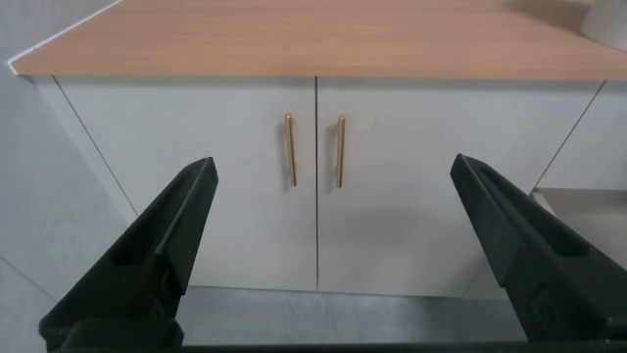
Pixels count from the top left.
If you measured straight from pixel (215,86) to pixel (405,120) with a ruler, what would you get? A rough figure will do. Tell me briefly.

roughly 30 cm

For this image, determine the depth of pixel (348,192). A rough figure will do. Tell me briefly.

64 cm or so.

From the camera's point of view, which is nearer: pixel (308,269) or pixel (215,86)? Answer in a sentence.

The closer one is pixel (215,86).

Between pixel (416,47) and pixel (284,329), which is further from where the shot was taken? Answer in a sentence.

Pixel (284,329) sits farther back.

